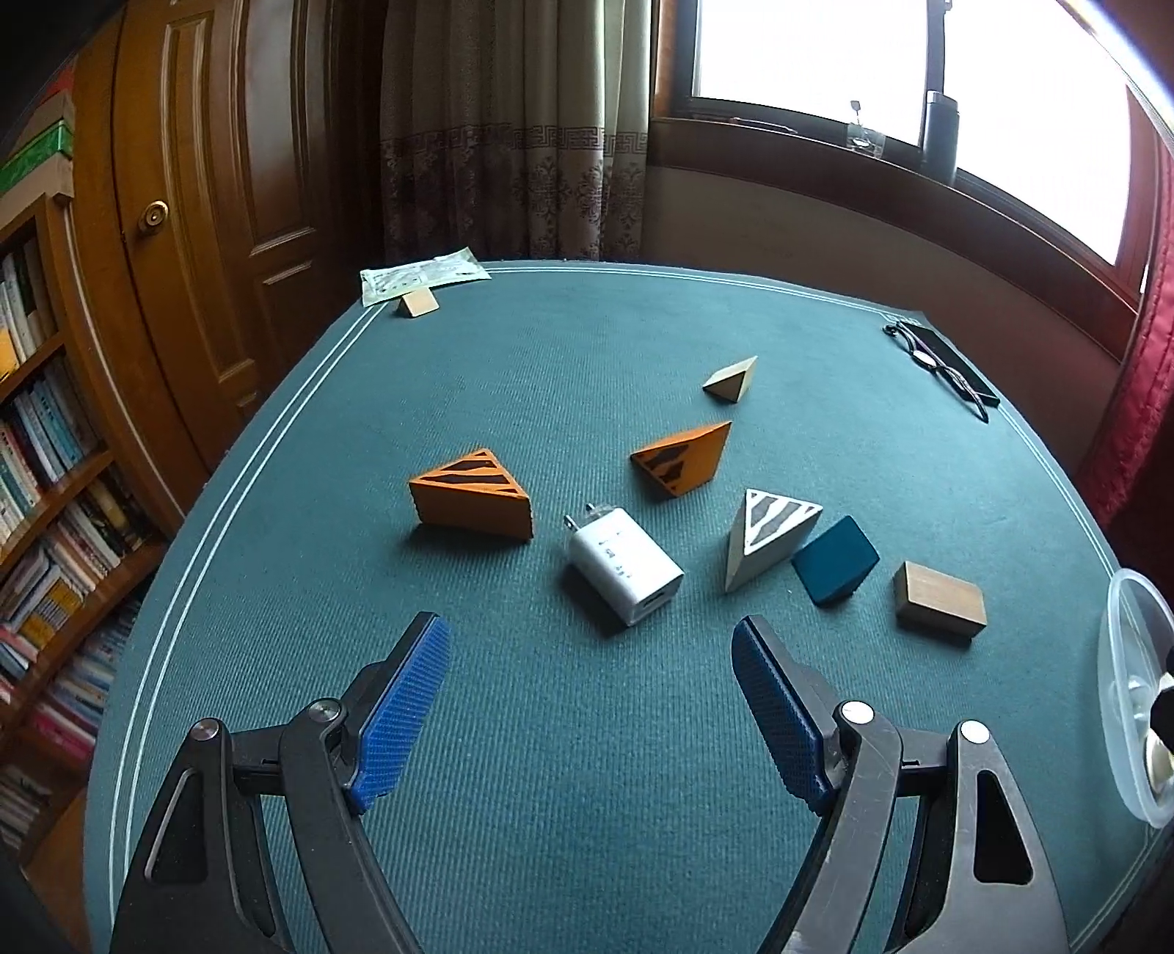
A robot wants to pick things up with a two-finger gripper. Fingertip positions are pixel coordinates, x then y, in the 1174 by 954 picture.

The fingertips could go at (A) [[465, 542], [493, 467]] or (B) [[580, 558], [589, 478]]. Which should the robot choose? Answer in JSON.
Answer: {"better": "A", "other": "misses"}

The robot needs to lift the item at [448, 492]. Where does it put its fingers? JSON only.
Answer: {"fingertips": [[445, 558], [507, 457]]}

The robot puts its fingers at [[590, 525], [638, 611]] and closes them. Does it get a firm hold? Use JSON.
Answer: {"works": false, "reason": "finger_hits_object"}

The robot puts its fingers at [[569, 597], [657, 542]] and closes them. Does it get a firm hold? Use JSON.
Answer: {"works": true}

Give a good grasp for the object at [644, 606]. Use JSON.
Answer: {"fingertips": [[554, 513], [700, 626]]}

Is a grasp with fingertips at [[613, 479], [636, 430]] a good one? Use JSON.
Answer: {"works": false, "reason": "misses"}

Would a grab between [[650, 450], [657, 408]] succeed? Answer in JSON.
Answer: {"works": false, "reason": "finger_hits_object"}

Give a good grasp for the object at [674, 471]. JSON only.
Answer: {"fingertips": [[616, 456], [744, 478]]}

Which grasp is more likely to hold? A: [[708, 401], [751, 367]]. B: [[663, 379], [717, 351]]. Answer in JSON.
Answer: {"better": "A", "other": "misses"}

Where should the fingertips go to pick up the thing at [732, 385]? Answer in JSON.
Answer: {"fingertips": [[722, 405], [757, 371]]}

